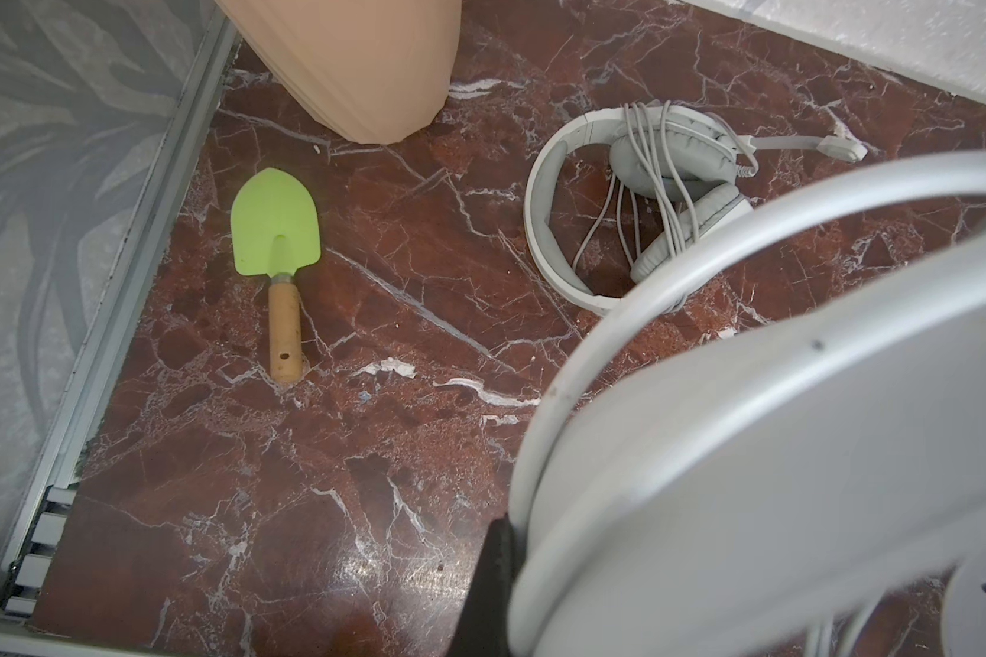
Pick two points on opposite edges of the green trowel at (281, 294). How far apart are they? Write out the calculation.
Actual size ≈ 19.4 cm
Opposite edges: (267, 168), (292, 383)
Apparent size = √((292 - 267)² + (383 - 168)²) = 216 px
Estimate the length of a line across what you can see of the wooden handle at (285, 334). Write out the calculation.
Actual size ≈ 8.5 cm
Opposite edges: (284, 281), (287, 385)
Apparent size = √((287 - 284)² + (385 - 281)²) = 104 px
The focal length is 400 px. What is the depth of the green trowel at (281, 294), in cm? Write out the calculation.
Depth = focal length × actual size / apparent size = 400 × 19.4 / 216 = 35.9 cm
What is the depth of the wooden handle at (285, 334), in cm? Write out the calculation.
Depth = focal length × actual size / apparent size = 400 × 8.5 / 104 = 32.7 cm
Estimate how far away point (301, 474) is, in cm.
34.5
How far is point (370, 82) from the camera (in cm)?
29.9
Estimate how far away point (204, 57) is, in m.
0.425
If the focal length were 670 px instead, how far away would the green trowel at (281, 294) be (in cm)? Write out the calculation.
Depth = focal length × actual size / apparent size = 670 × 19.4 / 216 = 60.2 cm
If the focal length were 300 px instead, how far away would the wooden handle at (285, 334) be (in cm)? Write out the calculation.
Depth = focal length × actual size / apparent size = 300 × 8.5 / 104 = 24.5 cm
